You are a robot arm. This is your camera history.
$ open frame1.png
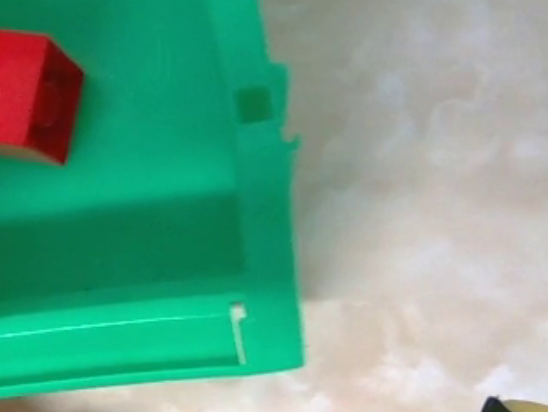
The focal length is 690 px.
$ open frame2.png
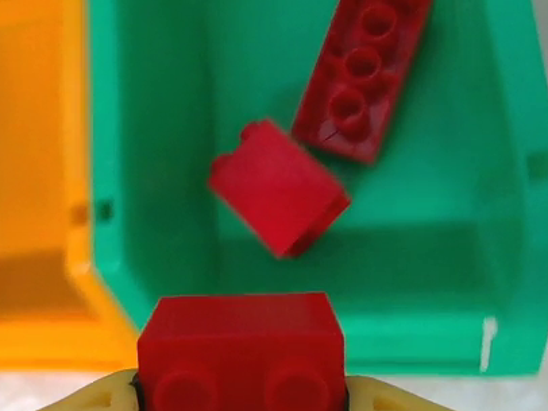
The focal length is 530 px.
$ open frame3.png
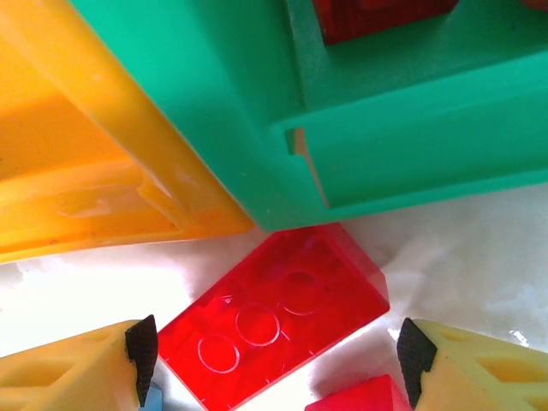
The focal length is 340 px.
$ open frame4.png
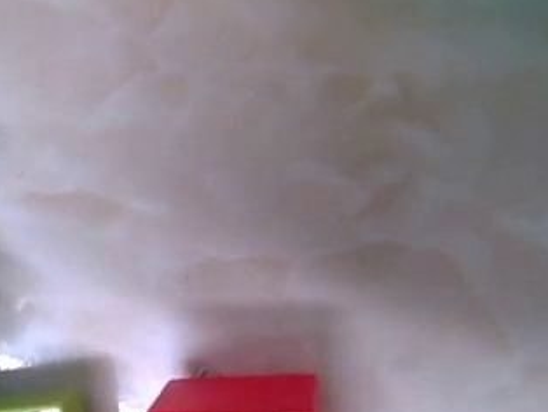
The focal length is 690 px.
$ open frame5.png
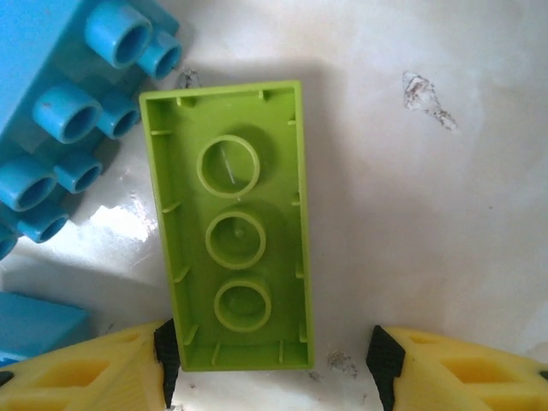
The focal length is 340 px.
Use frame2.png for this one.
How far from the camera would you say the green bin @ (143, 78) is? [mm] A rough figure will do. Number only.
170
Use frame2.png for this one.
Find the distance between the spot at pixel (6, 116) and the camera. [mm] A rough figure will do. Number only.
257
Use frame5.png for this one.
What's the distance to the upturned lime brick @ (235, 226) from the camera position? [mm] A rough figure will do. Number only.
77
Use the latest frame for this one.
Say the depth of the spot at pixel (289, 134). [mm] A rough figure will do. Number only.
71
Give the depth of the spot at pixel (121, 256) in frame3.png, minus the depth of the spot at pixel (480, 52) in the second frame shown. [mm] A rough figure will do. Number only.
-24
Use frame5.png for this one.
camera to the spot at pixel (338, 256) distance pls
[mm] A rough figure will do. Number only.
86
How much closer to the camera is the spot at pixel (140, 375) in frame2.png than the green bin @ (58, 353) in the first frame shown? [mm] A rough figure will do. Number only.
88
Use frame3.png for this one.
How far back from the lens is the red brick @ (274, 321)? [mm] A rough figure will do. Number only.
92
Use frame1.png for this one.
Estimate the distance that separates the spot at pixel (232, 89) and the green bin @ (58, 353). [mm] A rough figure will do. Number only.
83
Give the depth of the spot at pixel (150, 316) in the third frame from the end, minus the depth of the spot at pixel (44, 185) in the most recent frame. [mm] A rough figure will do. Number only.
30
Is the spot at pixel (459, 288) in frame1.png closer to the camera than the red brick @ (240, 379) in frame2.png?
no
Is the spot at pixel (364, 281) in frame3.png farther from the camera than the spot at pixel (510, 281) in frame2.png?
no
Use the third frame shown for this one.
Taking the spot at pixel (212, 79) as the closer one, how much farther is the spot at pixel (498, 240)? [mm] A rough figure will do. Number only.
53
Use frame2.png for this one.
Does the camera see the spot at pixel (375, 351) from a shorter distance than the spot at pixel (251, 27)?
yes
